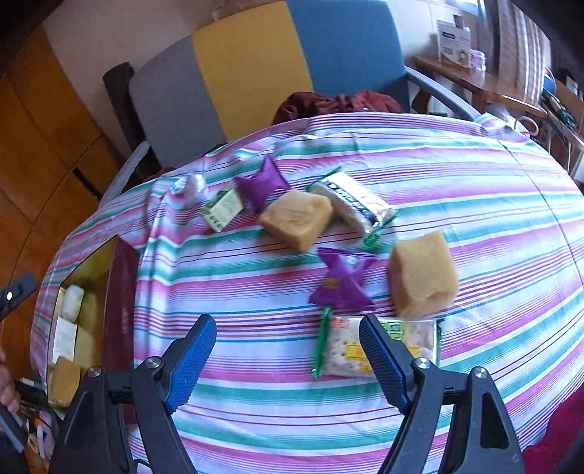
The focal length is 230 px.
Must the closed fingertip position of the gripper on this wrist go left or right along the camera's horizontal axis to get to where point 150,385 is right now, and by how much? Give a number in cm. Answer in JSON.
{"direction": "left", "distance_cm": 4.9}

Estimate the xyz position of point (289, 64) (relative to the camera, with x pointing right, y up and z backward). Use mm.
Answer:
(7, 666, -574)

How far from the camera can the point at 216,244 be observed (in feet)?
0.904

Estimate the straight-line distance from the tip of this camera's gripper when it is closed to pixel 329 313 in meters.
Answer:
0.068

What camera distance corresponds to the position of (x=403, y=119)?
316mm

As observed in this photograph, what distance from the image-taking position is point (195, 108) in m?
0.702

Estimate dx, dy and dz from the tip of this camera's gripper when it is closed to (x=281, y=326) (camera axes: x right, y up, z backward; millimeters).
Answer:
(-6, -31, -74)

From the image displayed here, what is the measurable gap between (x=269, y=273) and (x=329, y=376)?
121mm

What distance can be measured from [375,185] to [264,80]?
673 mm

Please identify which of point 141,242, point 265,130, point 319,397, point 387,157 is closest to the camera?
point 319,397

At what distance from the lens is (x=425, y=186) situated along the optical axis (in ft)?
0.807

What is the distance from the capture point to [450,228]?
0.209 meters

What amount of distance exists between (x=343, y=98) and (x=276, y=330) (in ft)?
1.799

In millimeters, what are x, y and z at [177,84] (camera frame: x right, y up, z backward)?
(-433, 678, -617)

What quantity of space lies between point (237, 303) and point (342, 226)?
14.3 cm

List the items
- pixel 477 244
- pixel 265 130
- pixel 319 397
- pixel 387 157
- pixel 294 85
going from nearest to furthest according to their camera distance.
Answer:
pixel 319 397 → pixel 477 244 → pixel 387 157 → pixel 265 130 → pixel 294 85

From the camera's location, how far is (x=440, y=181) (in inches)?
9.58

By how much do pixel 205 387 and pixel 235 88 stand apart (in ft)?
2.905

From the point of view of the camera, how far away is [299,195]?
0.241 metres

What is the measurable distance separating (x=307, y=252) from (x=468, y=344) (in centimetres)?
19.5

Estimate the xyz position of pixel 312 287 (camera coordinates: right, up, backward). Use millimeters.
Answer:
(25, -32, -217)

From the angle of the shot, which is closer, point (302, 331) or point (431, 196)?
point (302, 331)

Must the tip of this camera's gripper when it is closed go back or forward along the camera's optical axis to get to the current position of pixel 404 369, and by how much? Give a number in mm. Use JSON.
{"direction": "back", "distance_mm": 61}

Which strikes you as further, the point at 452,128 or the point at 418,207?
the point at 452,128

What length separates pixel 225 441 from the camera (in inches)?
5.80

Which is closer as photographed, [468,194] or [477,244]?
[477,244]

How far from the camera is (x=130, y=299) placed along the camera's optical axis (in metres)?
0.255
